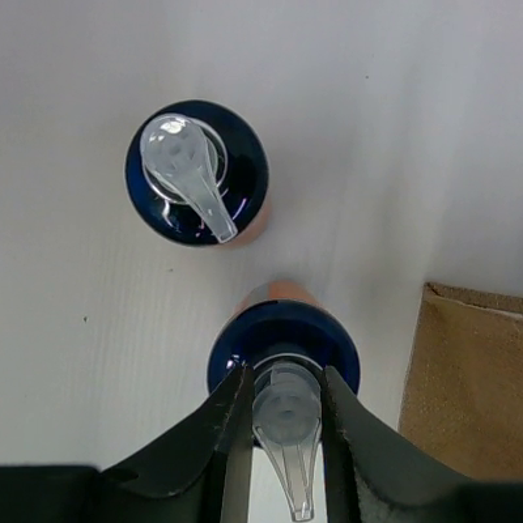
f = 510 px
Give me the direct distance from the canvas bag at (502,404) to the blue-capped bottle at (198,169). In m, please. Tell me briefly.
0.164 metres
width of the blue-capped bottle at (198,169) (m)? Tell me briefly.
Just about 0.054 metres.
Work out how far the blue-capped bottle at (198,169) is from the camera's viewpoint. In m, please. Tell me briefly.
0.153 metres from the camera.
